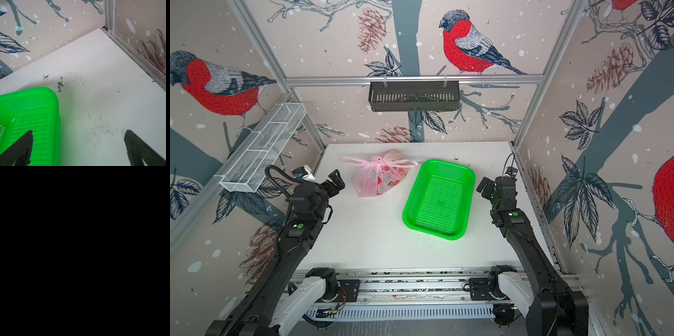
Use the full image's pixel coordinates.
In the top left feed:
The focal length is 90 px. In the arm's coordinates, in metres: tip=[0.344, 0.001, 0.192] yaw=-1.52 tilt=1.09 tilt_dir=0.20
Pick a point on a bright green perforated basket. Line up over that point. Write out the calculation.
Bright green perforated basket: at (27, 91)
Going straight down, the gripper lands at: (99, 145)
Gap right in the picture ≈ -0.182 m
Gap up in the picture ≈ 0.120 m
Picture right, in the arm's axes = (cos(yaw), sin(yaw)) = (cos(-1.52), sin(-1.52)) = (0.051, -0.999)
Picture up, in the arm's axes = (-sin(yaw), cos(yaw)) = (0.999, 0.051)
Move = gap right × picture right + gap up × picture up = -0.182 × (0.051, -0.999) + 0.120 × (0.999, 0.051) = (0.111, 0.188) m
Goal = tip + move = (0.344, 0.001) + (0.111, 0.188) = (0.455, 0.189) m
Distance to move = √(0.111² + 0.188²) = 0.218 m
Lined up before the move (within 0.02 m)? 0.218 ≥ 0.02, so no
